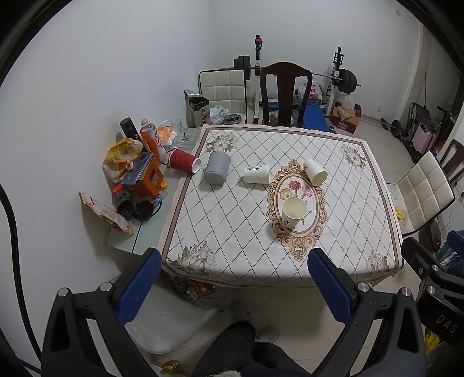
To move the view from the white paper cup at <293, 212> over to the grey cup at <217, 172>, should the camera pan right or left?
A: right
B: left

B

If the photo were cut along a vertical line running between the white paper cup at <293, 212> and the grey cup at <217, 172>, which piece would hold the white paper cup at <293, 212>, the right or left one?
A: left
B: right

B

